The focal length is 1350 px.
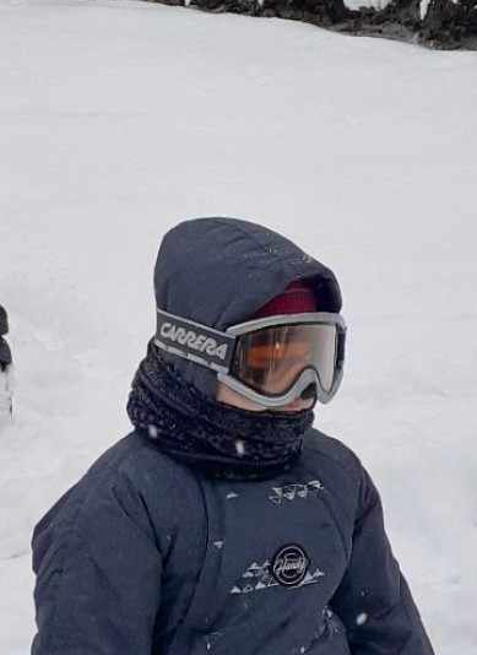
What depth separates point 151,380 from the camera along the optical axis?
81.7 inches

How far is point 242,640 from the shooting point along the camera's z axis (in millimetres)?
2070

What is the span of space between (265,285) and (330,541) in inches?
18.3

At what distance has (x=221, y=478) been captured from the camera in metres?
2.08

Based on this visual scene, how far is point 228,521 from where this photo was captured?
2.04m

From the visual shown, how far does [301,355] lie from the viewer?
2.04 meters

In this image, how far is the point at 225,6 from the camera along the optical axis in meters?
7.28

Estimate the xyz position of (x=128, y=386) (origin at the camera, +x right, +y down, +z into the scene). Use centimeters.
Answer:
(-32, 17, 392)

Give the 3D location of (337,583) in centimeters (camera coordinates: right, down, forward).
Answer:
(16, 42, 220)

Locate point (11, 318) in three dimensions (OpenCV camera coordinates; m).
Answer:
(-0.74, -0.03, 4.36)

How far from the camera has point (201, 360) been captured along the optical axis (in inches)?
78.3

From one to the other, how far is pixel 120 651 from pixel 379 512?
0.59 meters

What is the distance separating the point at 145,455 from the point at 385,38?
5.21m

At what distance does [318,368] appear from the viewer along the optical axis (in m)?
2.05

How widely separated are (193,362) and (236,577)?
34cm

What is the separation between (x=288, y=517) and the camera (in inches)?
83.2
